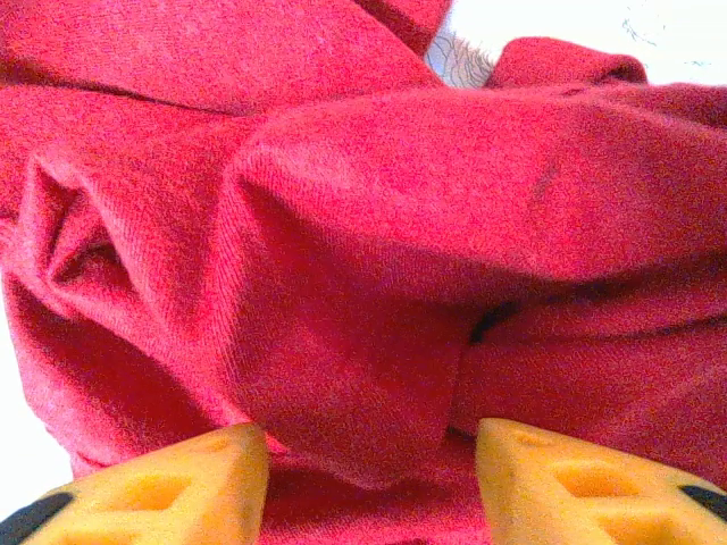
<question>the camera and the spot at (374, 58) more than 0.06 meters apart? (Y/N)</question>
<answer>Y</answer>
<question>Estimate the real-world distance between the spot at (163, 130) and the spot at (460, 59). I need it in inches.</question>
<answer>Approximately 4.2 inches</answer>
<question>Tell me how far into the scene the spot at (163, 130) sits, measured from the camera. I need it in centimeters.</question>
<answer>Approximately 12.3 centimeters</answer>
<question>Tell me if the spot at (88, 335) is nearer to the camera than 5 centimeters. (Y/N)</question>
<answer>N</answer>
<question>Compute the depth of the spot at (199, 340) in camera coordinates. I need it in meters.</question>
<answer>Approximately 0.086 meters</answer>
